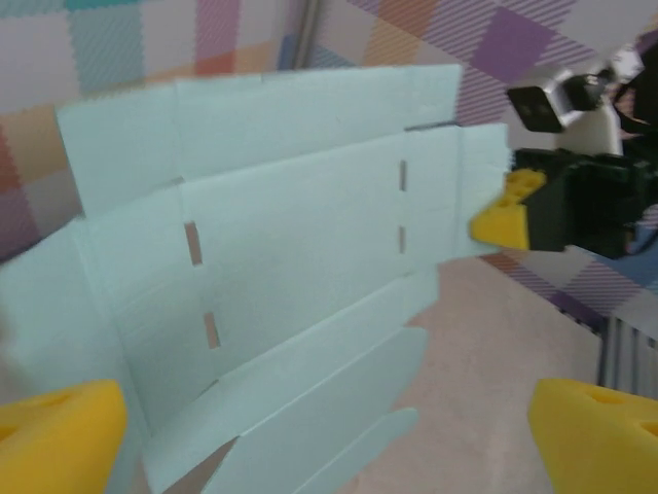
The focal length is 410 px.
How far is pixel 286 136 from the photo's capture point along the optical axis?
0.187m

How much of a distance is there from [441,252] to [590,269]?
55.5cm

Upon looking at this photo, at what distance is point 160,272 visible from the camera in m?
0.162

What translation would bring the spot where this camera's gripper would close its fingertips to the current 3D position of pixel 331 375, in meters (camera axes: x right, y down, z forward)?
(0.005, 0.046, 0.166)

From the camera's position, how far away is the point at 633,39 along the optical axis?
0.520 m

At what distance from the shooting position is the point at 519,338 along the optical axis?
619 millimetres

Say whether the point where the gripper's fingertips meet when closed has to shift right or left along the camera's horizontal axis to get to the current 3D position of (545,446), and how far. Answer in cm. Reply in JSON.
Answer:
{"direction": "right", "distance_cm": 4.9}

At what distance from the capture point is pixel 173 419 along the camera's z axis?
18.4cm

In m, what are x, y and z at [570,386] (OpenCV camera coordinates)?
(0.051, 0.029, 0.083)

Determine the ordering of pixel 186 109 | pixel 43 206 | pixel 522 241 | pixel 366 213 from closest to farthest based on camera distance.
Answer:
pixel 186 109 < pixel 366 213 < pixel 522 241 < pixel 43 206

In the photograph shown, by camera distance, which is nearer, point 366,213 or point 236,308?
point 236,308

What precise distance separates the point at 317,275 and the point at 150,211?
100 mm

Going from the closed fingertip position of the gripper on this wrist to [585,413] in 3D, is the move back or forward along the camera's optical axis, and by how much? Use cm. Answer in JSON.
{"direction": "back", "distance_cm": 1.7}

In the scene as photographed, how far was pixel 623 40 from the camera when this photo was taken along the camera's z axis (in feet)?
1.727

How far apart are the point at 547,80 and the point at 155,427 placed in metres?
0.307

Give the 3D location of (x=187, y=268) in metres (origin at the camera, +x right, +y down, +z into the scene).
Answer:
(-0.057, 0.008, 0.170)

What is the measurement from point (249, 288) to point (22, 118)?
1.274 feet

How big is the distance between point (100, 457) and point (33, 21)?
0.451 metres

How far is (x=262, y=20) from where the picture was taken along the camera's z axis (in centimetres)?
64.7

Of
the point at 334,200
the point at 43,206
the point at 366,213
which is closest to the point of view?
the point at 334,200

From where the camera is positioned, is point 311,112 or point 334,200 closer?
point 311,112

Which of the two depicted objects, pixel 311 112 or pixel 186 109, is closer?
pixel 186 109

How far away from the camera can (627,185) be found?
25.9 centimetres

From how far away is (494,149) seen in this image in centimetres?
28.2

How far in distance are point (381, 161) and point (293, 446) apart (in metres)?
0.185

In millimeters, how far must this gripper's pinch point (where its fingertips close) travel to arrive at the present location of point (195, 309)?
103

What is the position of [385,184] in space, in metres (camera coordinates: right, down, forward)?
(0.037, -0.038, 0.244)
